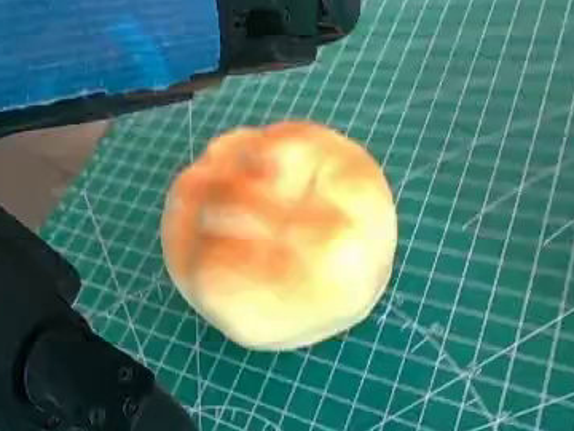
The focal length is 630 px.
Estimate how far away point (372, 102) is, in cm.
25.7
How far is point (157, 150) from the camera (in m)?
0.28
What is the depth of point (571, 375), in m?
0.17
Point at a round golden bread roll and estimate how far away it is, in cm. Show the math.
Position in the image: (278, 232)
Edge pixels: (165, 253), (396, 219)
Apparent span = sqrt((396 - 165)^2 + (253 - 219)^2) = 233 px
True span ≈ 7.3 cm
Depth = focal length * true span / apparent span = 630 * 7.3 / 233 = 19.7 cm
